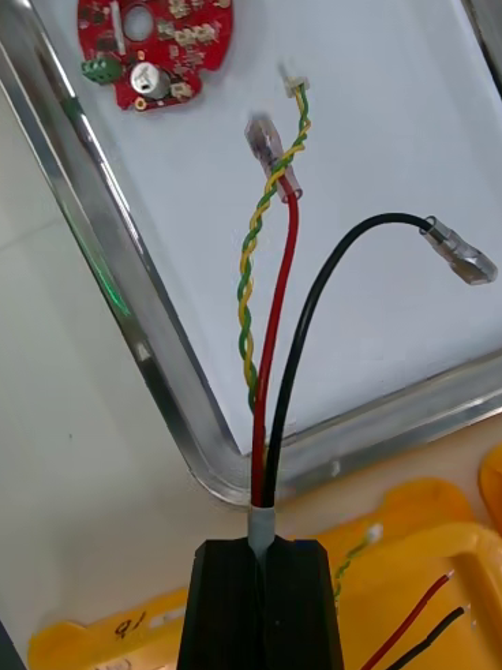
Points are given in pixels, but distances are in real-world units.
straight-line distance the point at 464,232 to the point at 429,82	0.083 m
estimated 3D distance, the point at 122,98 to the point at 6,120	0.073 m
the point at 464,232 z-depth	0.289 m
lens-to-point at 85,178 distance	0.288 m
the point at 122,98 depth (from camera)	0.290 m
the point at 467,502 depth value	0.316 m
